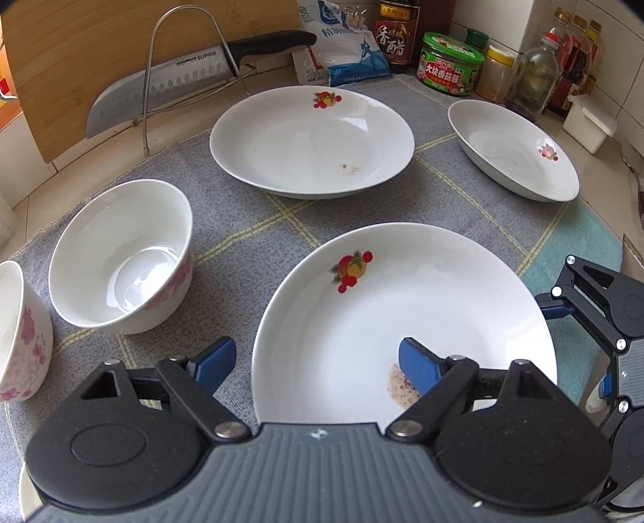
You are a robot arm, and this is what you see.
The difference in camera distance, the spot at (242, 121) minus the spot at (342, 293), is 3.1 in.
Depth-wise, of the spot at (270, 436) and the spot at (160, 168), the nearer is the spot at (270, 436).
The camera sees the spot at (333, 102) at a depth of 11.6 in.
The scene depth at the spot at (254, 44) is 10.6 in.
As the crow flies, the spot at (333, 102) to the spot at (270, 436) is 12.8 in.
